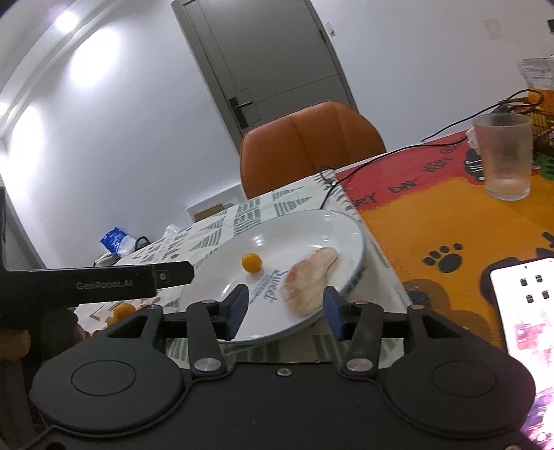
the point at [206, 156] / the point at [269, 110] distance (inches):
21.5
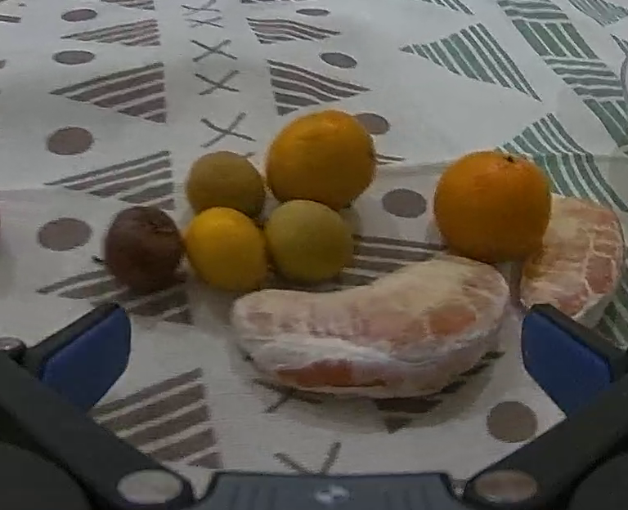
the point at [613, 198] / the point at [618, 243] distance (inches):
2.4
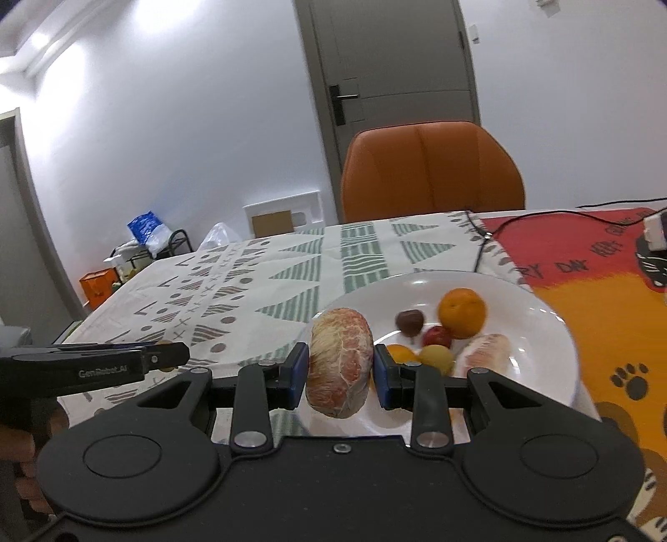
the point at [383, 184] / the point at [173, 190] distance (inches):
63.2
